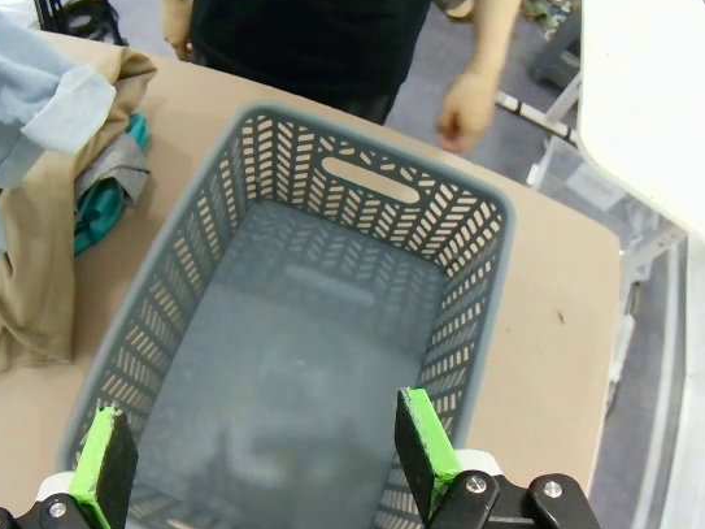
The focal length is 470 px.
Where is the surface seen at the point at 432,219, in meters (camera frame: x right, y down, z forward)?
(0.067, -0.038, 0.388)

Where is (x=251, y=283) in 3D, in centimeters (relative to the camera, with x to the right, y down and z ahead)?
(-8.9, 1.7, 40.9)

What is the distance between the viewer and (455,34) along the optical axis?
196.3 cm

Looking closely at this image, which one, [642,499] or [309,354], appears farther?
[642,499]

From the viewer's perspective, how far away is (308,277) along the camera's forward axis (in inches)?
16.52

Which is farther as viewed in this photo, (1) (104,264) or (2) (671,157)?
(2) (671,157)

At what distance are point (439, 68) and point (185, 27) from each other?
55.51 inches

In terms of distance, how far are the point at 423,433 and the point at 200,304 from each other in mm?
319

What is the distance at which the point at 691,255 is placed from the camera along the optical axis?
5.267 feet

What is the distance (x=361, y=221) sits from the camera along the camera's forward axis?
0.43 m

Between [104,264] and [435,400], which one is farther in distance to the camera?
[104,264]

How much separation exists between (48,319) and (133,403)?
4.34 inches

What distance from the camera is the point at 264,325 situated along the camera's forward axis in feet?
1.30

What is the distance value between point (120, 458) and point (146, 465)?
26.6 centimetres

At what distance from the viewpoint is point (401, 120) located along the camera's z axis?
1.68 m

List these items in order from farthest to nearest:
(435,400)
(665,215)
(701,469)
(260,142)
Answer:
(701,469)
(665,215)
(260,142)
(435,400)

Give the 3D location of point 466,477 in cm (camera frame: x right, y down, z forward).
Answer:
(2.4, 4.5, 9.2)

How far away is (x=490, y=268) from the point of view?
0.33 metres

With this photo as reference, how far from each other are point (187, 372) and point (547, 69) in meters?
2.05

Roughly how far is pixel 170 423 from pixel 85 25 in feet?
6.78

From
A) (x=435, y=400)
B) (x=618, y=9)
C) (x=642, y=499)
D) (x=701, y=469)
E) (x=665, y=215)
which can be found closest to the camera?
(x=435, y=400)

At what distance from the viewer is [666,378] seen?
4.619ft

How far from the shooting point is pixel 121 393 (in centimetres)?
28.3
